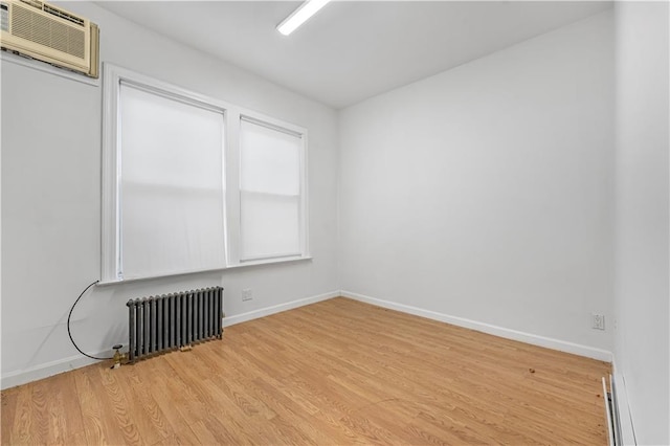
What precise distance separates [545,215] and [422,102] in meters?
2.02

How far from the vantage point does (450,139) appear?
11.3 feet

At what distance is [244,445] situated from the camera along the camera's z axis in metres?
1.51

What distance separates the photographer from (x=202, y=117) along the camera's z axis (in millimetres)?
3150

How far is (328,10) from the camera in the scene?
2523 millimetres

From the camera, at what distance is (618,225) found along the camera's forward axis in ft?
6.80

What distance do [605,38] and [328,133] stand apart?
130 inches

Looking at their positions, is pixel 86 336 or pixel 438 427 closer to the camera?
pixel 438 427

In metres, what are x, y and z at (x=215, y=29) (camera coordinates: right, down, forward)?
(-1.18, -1.91, 2.78)

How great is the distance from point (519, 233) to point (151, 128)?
388 cm

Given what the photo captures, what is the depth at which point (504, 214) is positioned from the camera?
3.02m

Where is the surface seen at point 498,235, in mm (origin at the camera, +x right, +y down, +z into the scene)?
(1780, 131, 3055)

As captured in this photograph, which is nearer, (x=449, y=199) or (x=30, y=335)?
(x=30, y=335)

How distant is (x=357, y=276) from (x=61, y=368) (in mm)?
3396

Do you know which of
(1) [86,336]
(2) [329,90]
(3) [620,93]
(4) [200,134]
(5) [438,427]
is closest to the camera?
(5) [438,427]

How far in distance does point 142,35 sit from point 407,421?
12.9ft

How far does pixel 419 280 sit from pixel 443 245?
0.57 meters

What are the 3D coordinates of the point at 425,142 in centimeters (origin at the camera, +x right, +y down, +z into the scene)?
(119, -105, 368)

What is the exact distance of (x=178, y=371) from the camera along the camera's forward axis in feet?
7.52

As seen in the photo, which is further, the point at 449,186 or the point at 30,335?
the point at 449,186

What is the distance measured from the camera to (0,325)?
201 cm

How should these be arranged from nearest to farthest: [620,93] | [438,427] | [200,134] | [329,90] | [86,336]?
1. [438,427]
2. [620,93]
3. [86,336]
4. [200,134]
5. [329,90]

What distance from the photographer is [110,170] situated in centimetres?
249
